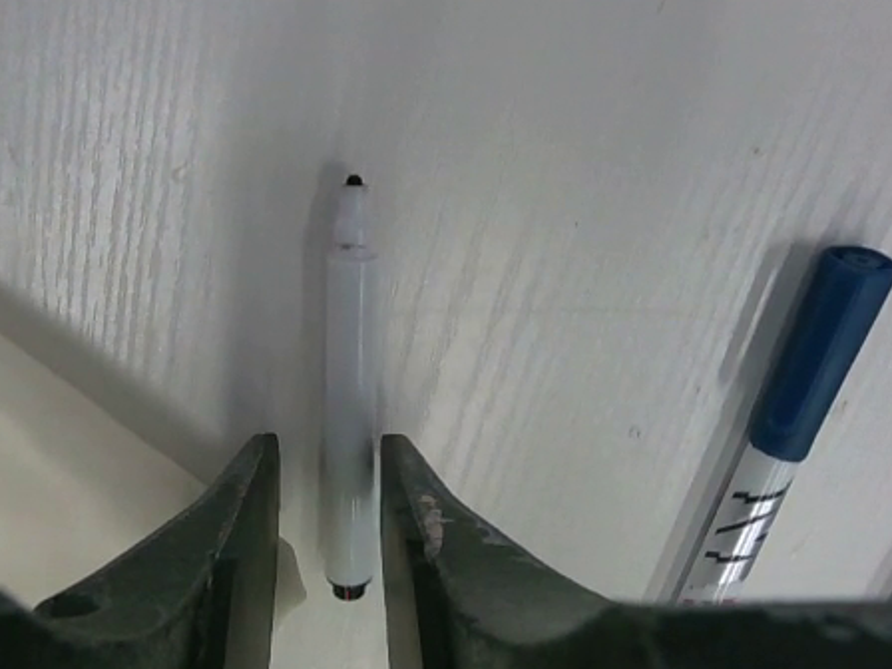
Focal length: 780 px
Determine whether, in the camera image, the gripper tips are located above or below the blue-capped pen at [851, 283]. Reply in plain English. In the camera image, the gripper tips are below the blue-capped pen at [851, 283].
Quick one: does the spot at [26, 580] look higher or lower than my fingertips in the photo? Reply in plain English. The spot at [26, 580] is lower in the photo.
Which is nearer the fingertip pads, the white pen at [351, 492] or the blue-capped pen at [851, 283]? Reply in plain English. Between the white pen at [351, 492] and the blue-capped pen at [851, 283], my fingertips are closest to the white pen.
